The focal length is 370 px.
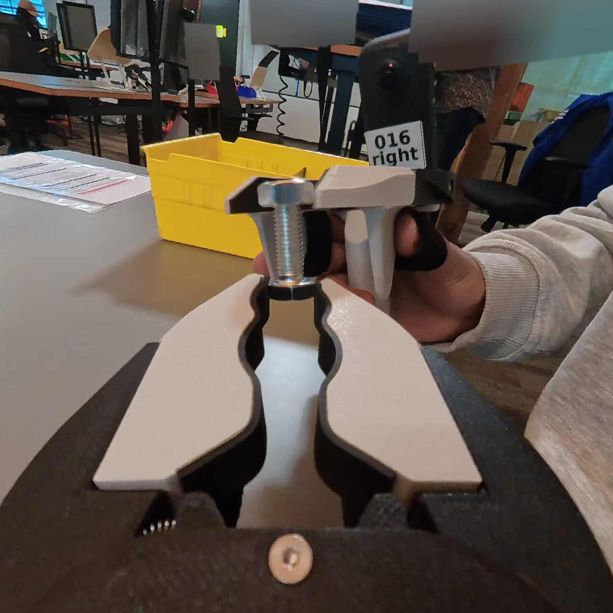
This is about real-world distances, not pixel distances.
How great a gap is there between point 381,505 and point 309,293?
81 mm

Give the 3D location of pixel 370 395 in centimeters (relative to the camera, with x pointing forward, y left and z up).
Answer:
(8.0, -1.4, -1.9)

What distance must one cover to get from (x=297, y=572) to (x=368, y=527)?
0.012m

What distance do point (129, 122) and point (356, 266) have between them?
3.361 meters

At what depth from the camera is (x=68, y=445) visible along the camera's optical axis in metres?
0.069

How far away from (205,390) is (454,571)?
0.055 metres

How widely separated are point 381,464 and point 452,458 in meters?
0.013

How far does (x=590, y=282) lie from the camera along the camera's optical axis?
0.917 ft

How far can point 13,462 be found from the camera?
7.04 inches

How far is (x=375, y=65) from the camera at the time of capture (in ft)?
0.755

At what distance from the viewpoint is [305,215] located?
20.1 centimetres

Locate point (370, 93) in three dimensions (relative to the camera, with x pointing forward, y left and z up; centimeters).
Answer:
(24.0, -4.1, 13.8)

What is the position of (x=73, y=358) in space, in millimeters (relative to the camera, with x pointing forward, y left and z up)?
(248, 161, -36)

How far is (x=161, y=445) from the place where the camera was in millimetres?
69

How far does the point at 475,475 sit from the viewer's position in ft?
0.213

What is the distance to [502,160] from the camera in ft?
11.154

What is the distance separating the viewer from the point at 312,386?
10.31 inches
